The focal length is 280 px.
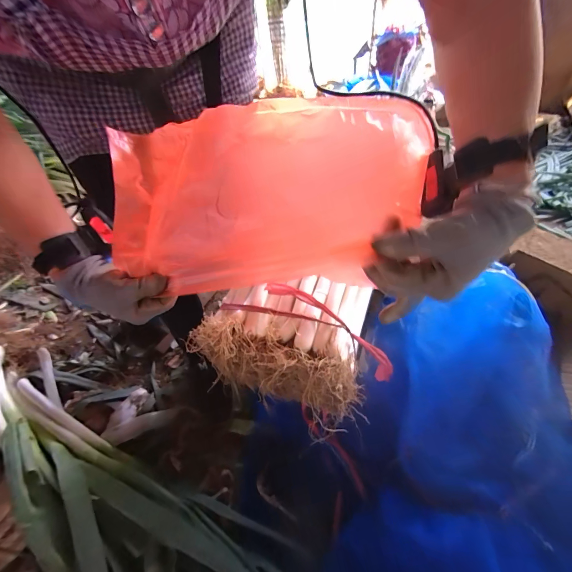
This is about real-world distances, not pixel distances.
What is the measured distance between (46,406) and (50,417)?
0.114 feet

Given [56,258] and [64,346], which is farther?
[64,346]

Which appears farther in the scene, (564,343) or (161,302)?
(564,343)

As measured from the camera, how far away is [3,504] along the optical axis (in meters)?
0.527

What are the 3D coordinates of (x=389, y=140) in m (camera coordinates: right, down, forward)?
(0.106, -0.150, 0.286)

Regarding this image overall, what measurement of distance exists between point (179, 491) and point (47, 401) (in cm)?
37.6

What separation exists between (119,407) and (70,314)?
1.612 feet

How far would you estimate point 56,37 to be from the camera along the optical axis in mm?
200

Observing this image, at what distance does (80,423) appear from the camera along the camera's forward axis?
2.025ft

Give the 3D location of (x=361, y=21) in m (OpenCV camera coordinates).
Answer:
(0.536, -1.887, 1.980)

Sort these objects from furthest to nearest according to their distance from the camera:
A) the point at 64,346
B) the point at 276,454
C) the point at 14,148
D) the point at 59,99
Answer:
the point at 64,346, the point at 276,454, the point at 59,99, the point at 14,148

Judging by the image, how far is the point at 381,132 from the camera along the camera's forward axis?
289 mm

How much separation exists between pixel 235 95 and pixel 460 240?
0.416 metres

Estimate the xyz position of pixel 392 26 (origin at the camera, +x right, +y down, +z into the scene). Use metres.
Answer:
(0.698, -1.704, 1.820)

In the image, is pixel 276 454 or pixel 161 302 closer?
pixel 161 302

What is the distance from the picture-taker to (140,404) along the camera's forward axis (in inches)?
26.69

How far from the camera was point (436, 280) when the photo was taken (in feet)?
0.798

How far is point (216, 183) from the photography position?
303 mm

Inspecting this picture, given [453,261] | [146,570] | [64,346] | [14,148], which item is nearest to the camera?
[453,261]

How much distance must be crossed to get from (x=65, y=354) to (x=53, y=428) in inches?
12.67

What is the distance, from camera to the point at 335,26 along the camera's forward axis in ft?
6.779

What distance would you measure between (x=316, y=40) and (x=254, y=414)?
2.712 metres

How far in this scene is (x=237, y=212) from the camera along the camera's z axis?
1.013 feet
